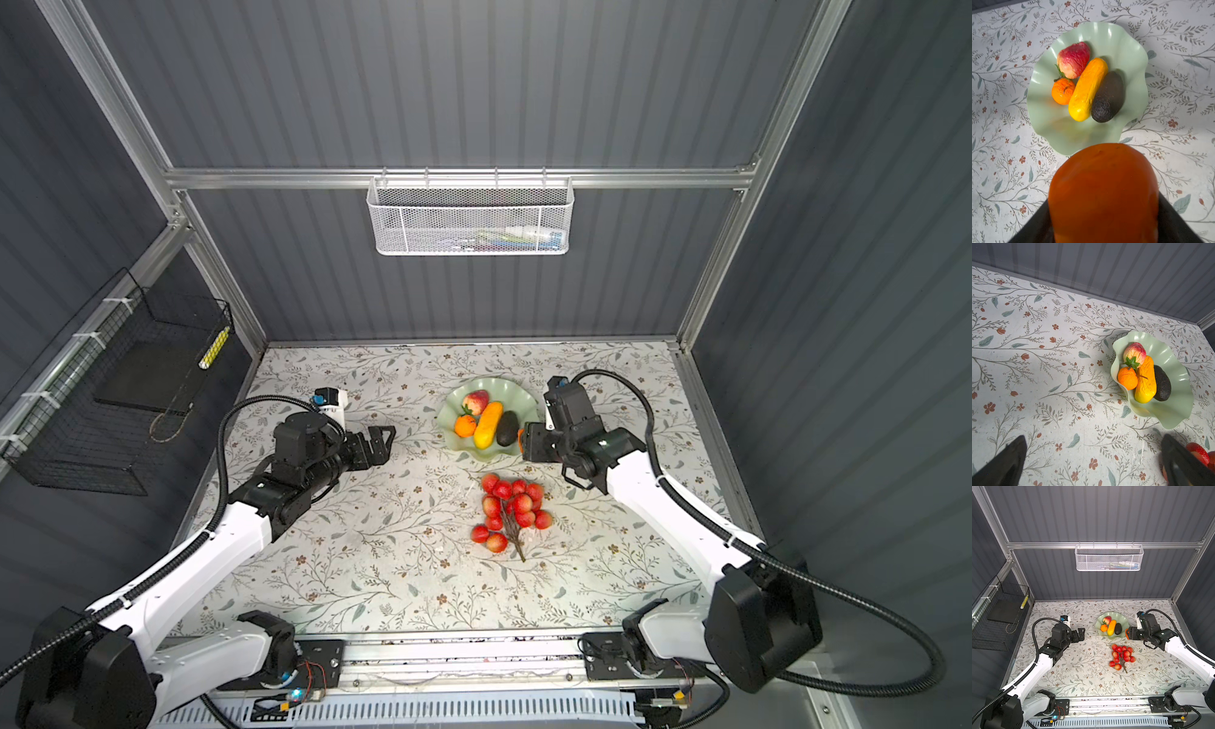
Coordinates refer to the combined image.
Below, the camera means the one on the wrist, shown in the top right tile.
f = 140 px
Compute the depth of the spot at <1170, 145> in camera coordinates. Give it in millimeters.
approximately 220 mm

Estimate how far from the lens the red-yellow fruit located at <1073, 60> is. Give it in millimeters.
approximately 245 mm

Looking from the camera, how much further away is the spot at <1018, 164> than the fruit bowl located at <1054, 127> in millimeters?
approximately 71 mm

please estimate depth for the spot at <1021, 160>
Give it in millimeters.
approximately 333 mm

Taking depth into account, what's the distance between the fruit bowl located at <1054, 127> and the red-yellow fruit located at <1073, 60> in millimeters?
approximately 120 mm

